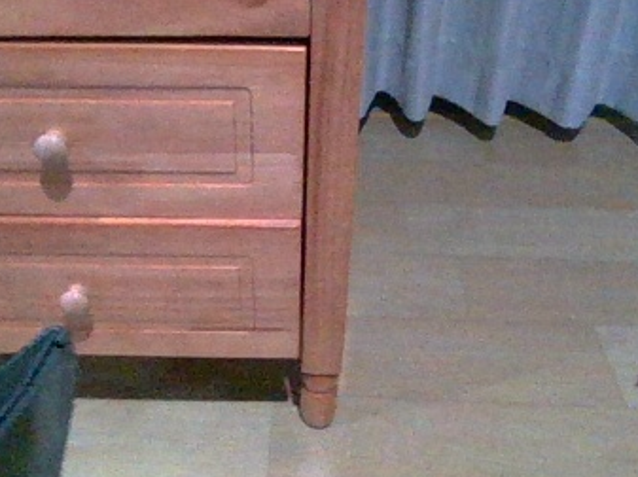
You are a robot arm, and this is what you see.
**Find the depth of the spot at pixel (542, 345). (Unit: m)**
It's about 0.878 m away.

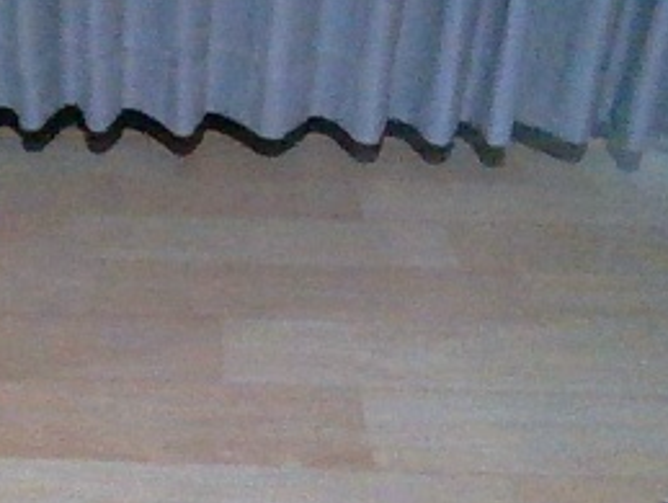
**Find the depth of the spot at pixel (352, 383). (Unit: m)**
It's about 1.060 m away.

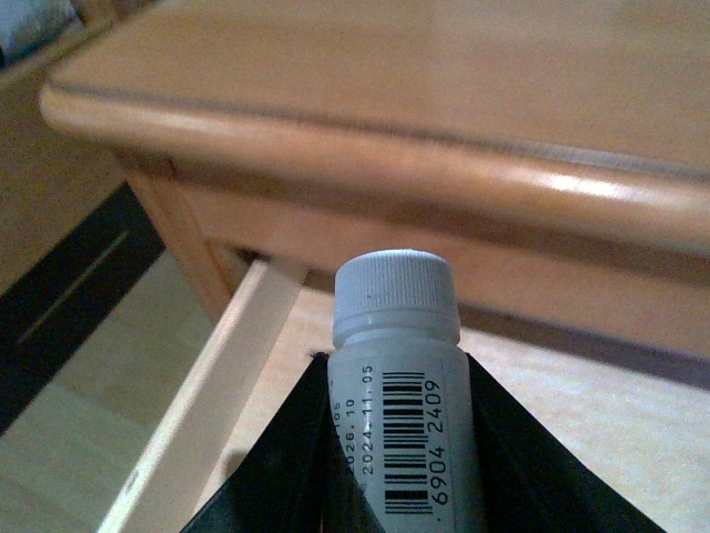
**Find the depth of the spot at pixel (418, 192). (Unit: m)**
It's about 0.146 m away.

